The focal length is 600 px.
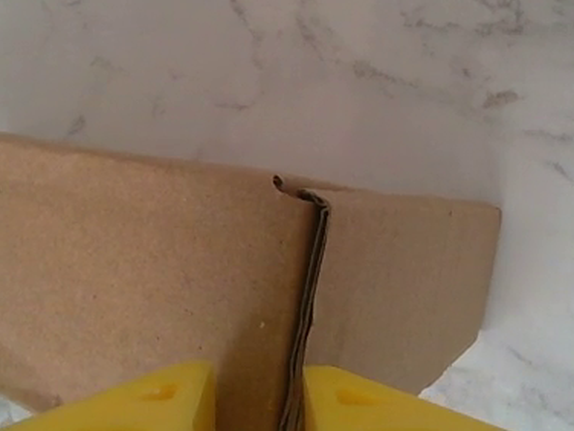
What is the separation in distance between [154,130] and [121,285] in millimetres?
212

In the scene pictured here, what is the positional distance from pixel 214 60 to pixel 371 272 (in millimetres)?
204

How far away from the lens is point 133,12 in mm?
311

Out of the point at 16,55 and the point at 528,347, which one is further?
the point at 16,55

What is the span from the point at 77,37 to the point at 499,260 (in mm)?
253

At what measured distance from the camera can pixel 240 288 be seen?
94 millimetres

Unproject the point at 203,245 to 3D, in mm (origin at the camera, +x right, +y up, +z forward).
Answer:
(-14, -5, 98)

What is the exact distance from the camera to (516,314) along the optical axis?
23.3cm

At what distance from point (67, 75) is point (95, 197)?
25.4cm

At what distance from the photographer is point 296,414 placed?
3.64 inches

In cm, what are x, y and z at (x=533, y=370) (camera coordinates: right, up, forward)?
(9.0, -5.6, 23.1)

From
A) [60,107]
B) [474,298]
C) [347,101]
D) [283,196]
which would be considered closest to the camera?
[283,196]

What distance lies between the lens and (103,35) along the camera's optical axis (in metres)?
0.322

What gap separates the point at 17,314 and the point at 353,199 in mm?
72

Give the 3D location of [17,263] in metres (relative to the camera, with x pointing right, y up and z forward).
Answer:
(-0.055, -0.010, 0.120)

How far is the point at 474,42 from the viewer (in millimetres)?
235

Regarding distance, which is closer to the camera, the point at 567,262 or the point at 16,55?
the point at 567,262

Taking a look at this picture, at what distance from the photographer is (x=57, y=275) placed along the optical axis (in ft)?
0.376

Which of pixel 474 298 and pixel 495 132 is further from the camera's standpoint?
pixel 495 132

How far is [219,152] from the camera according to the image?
0.290 metres

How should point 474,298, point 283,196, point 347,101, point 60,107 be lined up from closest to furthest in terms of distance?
point 283,196, point 474,298, point 347,101, point 60,107

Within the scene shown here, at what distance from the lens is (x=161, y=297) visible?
10.3 centimetres

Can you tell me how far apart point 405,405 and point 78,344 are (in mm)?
63
